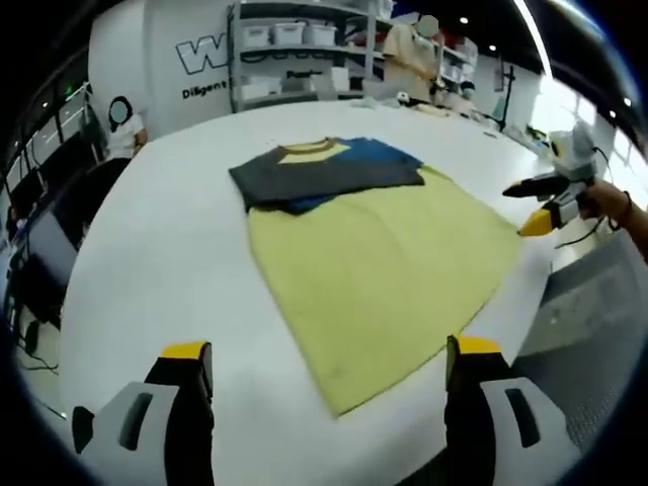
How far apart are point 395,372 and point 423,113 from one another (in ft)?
4.141

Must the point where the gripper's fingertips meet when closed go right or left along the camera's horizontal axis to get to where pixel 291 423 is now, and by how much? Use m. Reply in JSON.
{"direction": "left", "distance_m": 0.023}

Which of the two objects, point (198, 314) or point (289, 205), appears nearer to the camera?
point (198, 314)

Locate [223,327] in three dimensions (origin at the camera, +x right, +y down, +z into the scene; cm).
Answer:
(-8.7, 7.0, 15.3)

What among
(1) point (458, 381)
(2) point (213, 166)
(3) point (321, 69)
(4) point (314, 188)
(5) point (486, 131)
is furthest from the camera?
(3) point (321, 69)

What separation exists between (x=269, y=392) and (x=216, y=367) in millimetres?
47

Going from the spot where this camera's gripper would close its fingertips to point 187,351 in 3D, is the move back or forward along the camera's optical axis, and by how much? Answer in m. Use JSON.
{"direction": "back", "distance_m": 0.050}

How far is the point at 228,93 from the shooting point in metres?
1.852

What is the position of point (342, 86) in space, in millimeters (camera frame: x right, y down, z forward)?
(164, -1805, 2019)

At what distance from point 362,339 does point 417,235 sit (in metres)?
0.143

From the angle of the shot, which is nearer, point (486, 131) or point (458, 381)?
point (458, 381)

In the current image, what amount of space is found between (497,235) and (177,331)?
0.405 m

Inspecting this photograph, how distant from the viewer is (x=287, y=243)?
222mm

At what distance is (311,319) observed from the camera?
0.537ft

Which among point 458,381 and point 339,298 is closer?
point 458,381

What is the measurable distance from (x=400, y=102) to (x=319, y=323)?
1.383 m

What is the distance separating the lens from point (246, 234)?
0.232 metres

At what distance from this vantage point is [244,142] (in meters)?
0.468

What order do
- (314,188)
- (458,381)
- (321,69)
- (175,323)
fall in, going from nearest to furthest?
(458,381) → (175,323) → (314,188) → (321,69)

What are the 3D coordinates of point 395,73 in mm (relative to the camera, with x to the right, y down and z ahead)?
(480, -1212, 1137)

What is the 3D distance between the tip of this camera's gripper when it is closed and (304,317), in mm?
45

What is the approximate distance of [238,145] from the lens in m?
0.455

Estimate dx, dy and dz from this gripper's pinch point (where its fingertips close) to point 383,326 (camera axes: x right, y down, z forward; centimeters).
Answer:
(4.6, 1.7, 3.6)

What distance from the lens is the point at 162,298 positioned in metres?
0.164

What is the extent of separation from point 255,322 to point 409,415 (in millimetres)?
140

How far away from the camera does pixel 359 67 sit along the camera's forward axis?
7.664 ft

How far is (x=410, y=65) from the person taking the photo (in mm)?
1036
